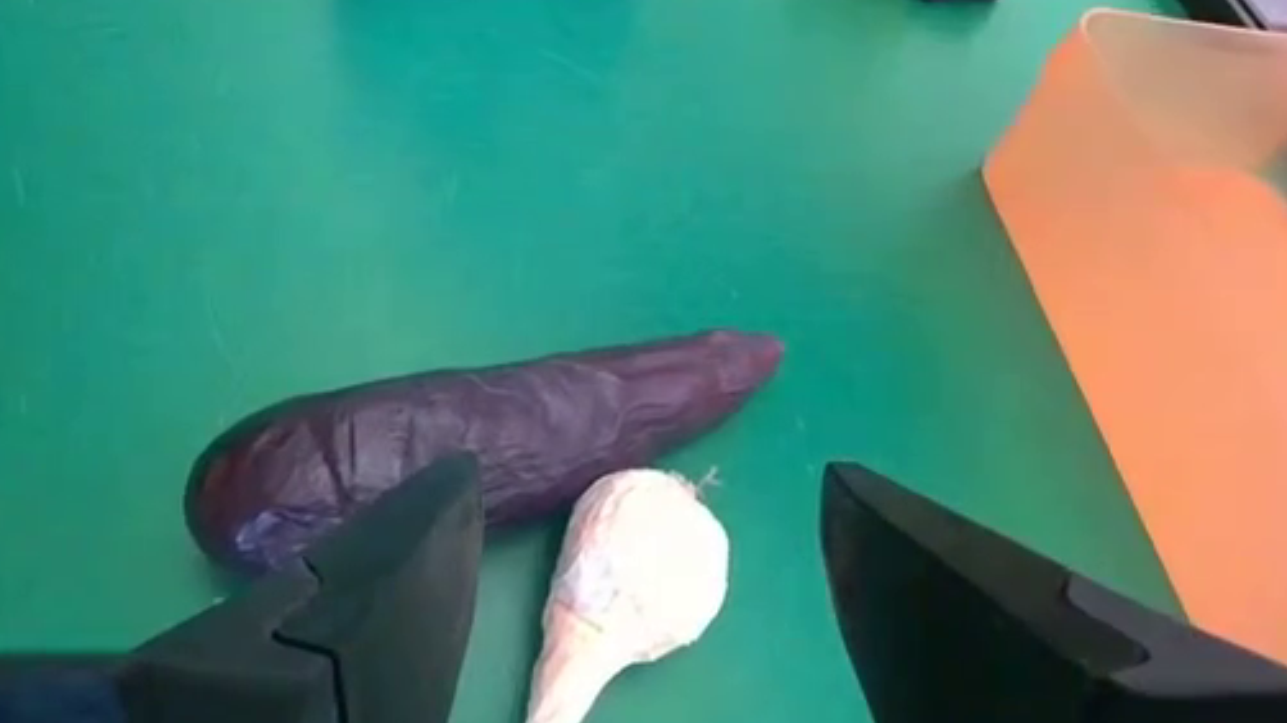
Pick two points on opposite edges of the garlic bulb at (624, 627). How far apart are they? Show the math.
Actual size ≈ 3.2 cm
Opposite edges: (548, 606), (686, 645)
Size in pixels = √((686 − 548)² + (645 − 606)²) = 143 px
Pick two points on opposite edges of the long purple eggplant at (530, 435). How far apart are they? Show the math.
Actual size ≈ 14.3 cm
Opposite edges: (186, 499), (753, 394)
Size in pixels = √((753 − 186)² + (499 − 394)²) = 577 px
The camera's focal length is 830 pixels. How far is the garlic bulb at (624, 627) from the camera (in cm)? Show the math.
Depth = focal length × actual size ÷ size in pixels = 830 × 3.2 ÷ 143 = 18.6 cm
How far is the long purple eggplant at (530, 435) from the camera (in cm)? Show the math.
Depth = focal length × actual size ÷ size in pixels = 830 × 14.3 ÷ 577 = 20.6 cm
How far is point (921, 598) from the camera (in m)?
0.081
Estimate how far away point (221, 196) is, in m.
0.237
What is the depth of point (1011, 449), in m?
0.262
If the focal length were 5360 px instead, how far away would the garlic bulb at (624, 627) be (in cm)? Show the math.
Depth = focal length × actual size ÷ size in pixels = 5360 × 3.2 ÷ 143 = 119.9 cm
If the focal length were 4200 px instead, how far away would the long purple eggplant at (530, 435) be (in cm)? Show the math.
Depth = focal length × actual size ÷ size in pixels = 4200 × 14.3 ÷ 577 = 104.1 cm
